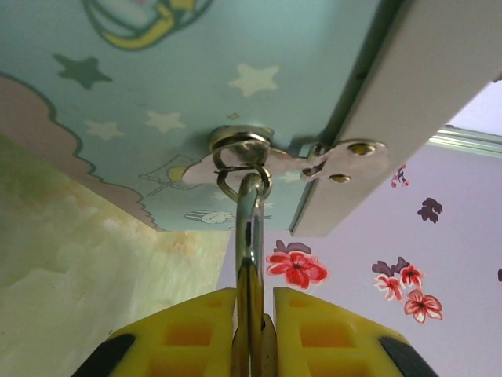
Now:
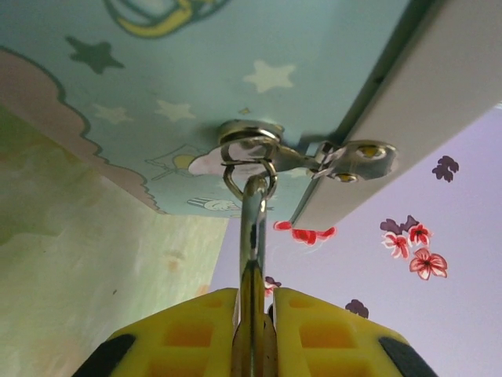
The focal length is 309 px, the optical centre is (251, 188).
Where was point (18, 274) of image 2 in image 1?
[30, 307]
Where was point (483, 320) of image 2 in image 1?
[485, 365]
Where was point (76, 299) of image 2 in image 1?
[75, 336]
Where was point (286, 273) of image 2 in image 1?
hidden
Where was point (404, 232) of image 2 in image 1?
[396, 274]
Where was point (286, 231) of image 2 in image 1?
[280, 275]
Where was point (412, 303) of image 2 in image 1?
hidden
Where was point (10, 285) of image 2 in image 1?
[23, 317]
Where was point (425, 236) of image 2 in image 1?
[417, 277]
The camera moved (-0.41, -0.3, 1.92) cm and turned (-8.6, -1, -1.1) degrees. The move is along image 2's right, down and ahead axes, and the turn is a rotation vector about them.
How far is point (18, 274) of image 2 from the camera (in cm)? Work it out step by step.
Same point in image 1: (30, 307)
Lens distortion: small
Corrected for the turn = (30, 307) rotated by (8.6, 1, 1.1) degrees = (46, 251)
Shift in x = 46 - 18 = 28 px
Pixels from centre = 46 - 251 = -205 px
Depth = (focal length · move right - pixels from centre · move ahead) / shift = (309 · (-0.41) - (-205) · 1.92) / 28 = (-126.69 - (-393.6)) / 28 = 266.91 / 28 = 9.5 cm
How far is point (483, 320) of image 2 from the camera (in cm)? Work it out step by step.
Same point in image 1: (485, 365)
Lens distortion: small
Corrected for the turn = (485, 365) rotated by (8.6, 1, 1.1) degrees = (474, 314)
Shift in x = 474 - 483 = -9 px, too small to triangulate
Estimated depth ≈ 54.6 cm
